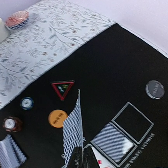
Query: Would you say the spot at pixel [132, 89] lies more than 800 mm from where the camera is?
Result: no
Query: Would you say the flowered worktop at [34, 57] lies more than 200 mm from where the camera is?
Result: yes
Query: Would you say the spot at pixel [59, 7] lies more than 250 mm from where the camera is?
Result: yes
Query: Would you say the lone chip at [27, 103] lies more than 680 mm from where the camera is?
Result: no
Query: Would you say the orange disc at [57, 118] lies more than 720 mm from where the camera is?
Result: no
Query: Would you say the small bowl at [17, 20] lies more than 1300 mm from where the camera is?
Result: no
